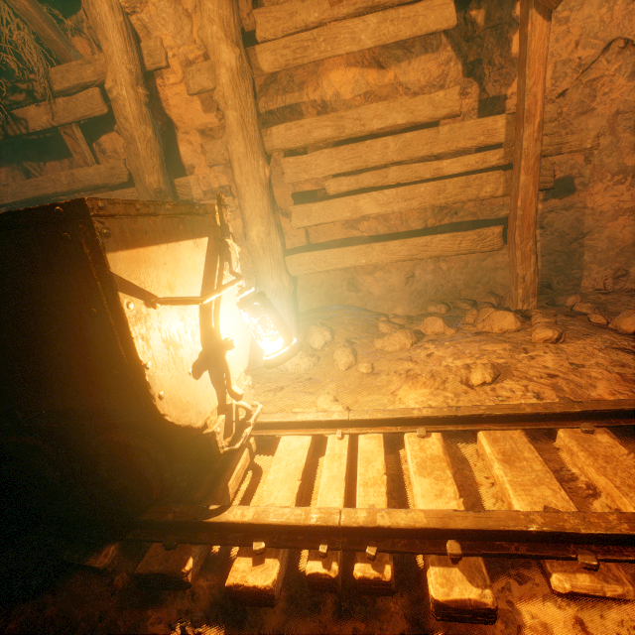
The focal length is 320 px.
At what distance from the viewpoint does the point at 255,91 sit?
3520 mm

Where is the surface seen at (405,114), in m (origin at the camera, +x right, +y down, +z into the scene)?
(0.86, -1.98, 3.09)

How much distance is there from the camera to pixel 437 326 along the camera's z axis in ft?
11.3

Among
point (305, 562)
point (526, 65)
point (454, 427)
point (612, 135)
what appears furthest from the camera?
point (612, 135)

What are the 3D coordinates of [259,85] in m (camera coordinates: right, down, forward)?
(-0.64, -2.56, 3.50)

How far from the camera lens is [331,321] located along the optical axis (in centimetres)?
403

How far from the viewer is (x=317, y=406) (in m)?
2.51

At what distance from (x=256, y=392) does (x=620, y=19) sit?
4757 mm

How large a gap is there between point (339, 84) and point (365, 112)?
468 millimetres

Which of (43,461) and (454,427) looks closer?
(43,461)

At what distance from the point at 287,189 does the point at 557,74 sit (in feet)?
9.86

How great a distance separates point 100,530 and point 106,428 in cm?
49

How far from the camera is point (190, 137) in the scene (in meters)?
3.75

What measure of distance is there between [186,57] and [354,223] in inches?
99.1

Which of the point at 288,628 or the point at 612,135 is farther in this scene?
the point at 612,135

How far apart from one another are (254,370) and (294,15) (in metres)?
3.47

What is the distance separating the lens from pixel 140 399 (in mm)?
1132

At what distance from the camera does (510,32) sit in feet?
10.2

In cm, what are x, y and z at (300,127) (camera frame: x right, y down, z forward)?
(-18, -196, 327)

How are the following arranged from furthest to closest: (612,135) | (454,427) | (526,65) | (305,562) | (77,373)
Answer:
(612,135) > (526,65) > (454,427) > (305,562) > (77,373)

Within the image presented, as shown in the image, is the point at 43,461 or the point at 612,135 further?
the point at 612,135

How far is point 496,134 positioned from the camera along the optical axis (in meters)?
3.04

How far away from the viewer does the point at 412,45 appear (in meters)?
3.13
